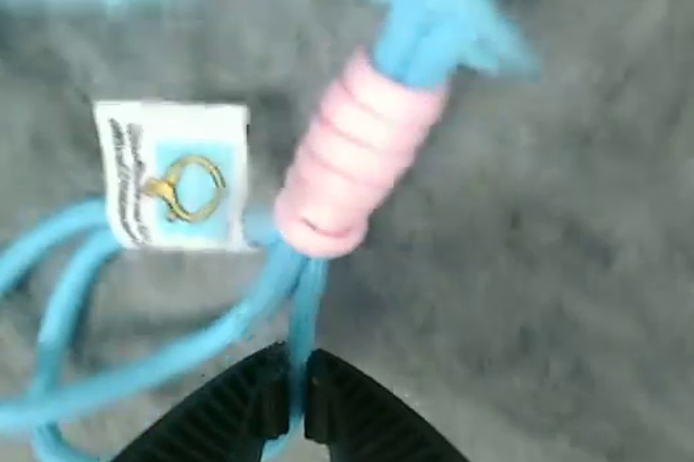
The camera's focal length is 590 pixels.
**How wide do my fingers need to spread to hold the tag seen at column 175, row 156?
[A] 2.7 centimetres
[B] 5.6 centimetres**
[A]

